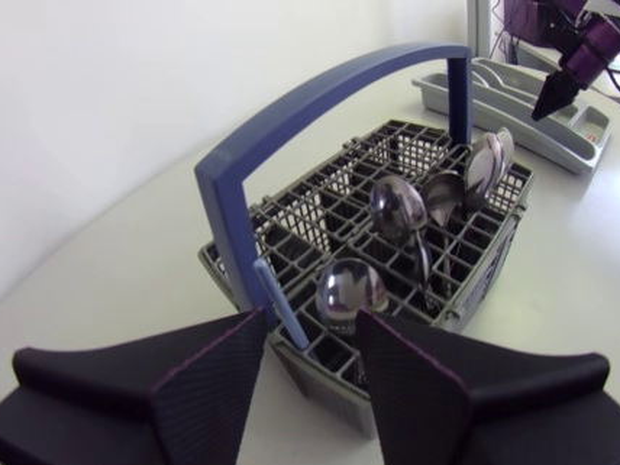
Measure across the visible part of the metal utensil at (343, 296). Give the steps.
True span ≈ 3.5 cm
Edges: (319, 315), (376, 271)
Apparent span = sqrt((376 - 319)^2 + (315 - 271)^2) = 72 px
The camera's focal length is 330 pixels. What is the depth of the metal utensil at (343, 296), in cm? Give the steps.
Depth = focal length * true span / apparent span = 330 * 3.5 / 72 = 16.0 cm
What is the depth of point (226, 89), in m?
0.590
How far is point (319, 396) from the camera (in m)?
0.222
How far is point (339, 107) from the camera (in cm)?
61.8
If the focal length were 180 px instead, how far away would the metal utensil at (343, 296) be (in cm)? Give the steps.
Depth = focal length * true span / apparent span = 180 * 3.5 / 72 = 8.8 cm
